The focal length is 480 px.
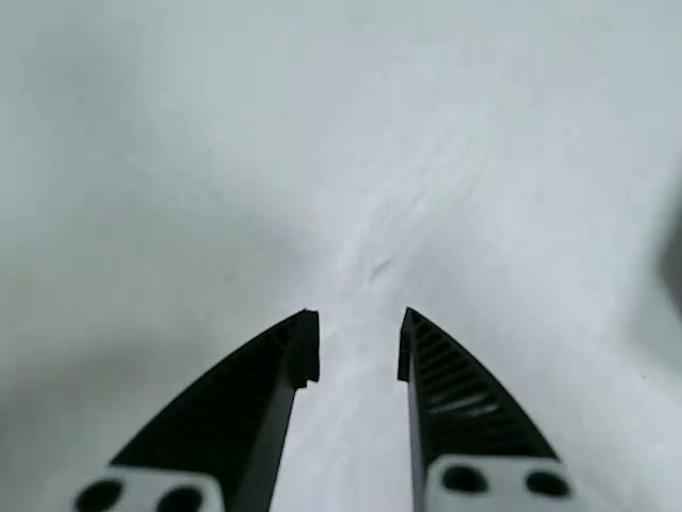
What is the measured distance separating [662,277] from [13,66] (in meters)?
0.294

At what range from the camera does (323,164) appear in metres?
0.205

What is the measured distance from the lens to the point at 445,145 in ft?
0.727

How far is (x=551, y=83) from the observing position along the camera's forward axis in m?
0.254

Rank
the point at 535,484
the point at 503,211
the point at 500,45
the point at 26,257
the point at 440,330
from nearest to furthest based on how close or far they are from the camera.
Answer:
the point at 535,484, the point at 440,330, the point at 26,257, the point at 503,211, the point at 500,45

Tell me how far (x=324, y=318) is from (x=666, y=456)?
0.148 meters

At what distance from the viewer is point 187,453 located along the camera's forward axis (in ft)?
0.274

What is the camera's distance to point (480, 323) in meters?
0.194

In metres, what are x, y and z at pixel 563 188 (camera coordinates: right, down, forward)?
(0.104, -0.032, 0.227)

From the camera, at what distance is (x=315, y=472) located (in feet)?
0.538

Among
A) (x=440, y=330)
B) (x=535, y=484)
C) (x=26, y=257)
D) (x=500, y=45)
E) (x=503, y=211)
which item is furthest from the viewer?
(x=500, y=45)

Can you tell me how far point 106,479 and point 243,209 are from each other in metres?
0.129

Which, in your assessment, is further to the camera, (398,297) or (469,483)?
(398,297)

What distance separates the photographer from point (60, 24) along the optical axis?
206 mm

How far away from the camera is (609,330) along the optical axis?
0.206m

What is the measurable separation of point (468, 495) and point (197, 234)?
0.142m

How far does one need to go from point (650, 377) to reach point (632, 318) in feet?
0.082

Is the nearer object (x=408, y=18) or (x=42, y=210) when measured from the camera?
(x=42, y=210)

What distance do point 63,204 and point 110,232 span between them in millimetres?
20

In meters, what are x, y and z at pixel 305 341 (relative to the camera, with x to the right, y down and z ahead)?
(-0.009, 0.022, 0.122)

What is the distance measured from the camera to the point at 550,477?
74 millimetres

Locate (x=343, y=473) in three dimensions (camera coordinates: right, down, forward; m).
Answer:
(0.001, 0.074, 0.166)

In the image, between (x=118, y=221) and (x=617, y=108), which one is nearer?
(x=118, y=221)
